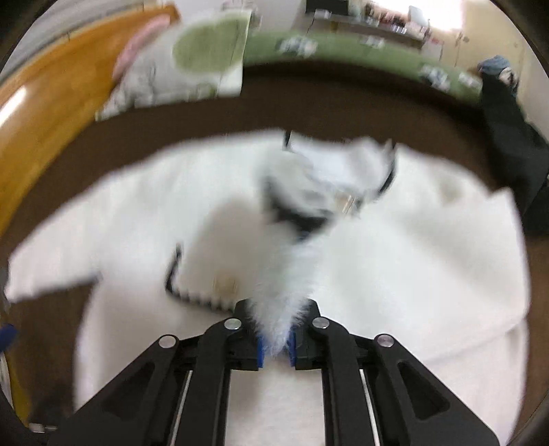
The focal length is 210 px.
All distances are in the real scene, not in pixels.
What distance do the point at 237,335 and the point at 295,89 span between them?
524 millimetres

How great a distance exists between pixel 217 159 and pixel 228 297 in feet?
0.581

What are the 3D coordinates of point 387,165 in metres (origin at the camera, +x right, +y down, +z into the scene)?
(0.146, -0.081, 0.235)

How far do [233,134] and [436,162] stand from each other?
325 mm

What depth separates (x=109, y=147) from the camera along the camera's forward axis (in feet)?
1.218

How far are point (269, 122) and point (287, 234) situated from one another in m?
0.306

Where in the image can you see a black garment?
(515, 144)

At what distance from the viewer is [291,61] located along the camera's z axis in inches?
17.47

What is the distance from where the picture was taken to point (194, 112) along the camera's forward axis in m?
0.402

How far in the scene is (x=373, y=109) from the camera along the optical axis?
14.11 inches

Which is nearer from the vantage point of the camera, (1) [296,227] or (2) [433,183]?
(1) [296,227]

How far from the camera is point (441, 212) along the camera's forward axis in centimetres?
19.2

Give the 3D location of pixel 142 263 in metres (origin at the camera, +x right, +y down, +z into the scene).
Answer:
(-0.128, 0.034, 0.177)

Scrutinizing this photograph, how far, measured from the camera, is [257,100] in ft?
1.321

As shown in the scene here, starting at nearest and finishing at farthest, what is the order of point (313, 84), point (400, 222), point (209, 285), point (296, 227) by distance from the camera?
point (296, 227) → point (209, 285) → point (400, 222) → point (313, 84)

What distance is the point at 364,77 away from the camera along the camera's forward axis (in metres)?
0.414

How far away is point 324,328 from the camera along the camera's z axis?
0.074 metres

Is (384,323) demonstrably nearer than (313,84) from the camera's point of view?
Yes
